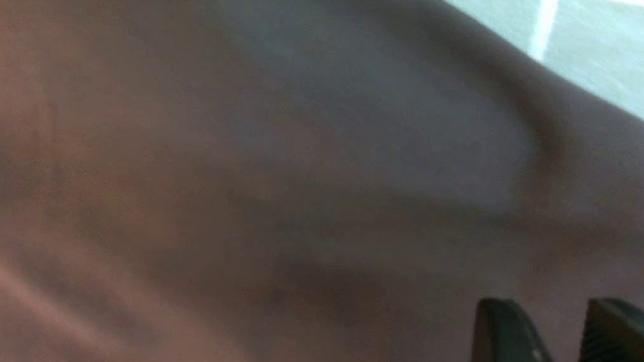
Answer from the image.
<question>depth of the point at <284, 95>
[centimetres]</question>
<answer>Estimated at 18.2 cm.</answer>
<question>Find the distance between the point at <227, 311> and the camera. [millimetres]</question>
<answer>Around 192 mm.</answer>
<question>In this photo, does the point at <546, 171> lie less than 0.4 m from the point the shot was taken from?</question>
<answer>yes</answer>
